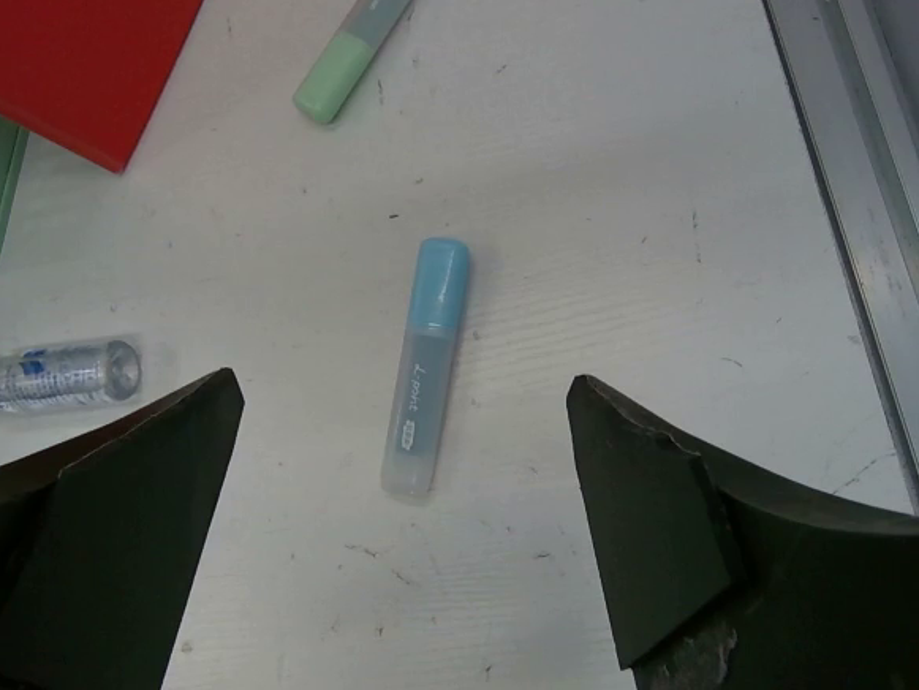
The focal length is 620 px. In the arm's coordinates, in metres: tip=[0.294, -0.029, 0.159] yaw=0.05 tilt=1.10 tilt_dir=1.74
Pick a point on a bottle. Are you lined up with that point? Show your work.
Bottle: at (75, 374)
Spot straight below the gripper: (486, 415)
Gap right in the image ~ -0.203 m
Gap up in the image ~ 0.020 m
Image right, in the arm's axes = (cos(yaw), sin(yaw)) = (cos(0.05), sin(0.05)) = (0.999, 0.050)
Image up, in the arm's axes = (-sin(yaw), cos(yaw)) = (-0.050, 0.999)
Move = gap right * image right + gap up * image up = -0.203 * (0.999, 0.050) + 0.020 * (-0.050, 0.999) = (-0.204, 0.010) m
Goal = tip + move = (0.294, -0.029) + (-0.204, 0.010) = (0.090, -0.019) m
Distance to move = sqrt((-0.204)**2 + 0.010**2) = 0.204 m
Lined up (within 0.02 m)? 0.204 >= 0.02, so no
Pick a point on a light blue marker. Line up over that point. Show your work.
Light blue marker: at (434, 310)
Spot straight below the gripper: (486, 415)
Gap right in the image ~ -0.021 m
Gap up in the image ~ 0.047 m
Image right, in the arm's axes = (cos(yaw), sin(yaw)) = (cos(0.05), sin(0.05)) = (0.999, 0.050)
Image up, in the arm's axes = (-sin(yaw), cos(yaw)) = (-0.050, 0.999)
Move = gap right * image right + gap up * image up = -0.021 * (0.999, 0.050) + 0.047 * (-0.050, 0.999) = (-0.023, 0.046) m
Goal = tip + move = (0.294, -0.029) + (-0.023, 0.046) = (0.271, 0.017) m
Distance to move = sqrt((-0.023)**2 + 0.046**2) = 0.051 m
Lined up to begin with (within 0.02 m)? 0.051 >= 0.02, so no
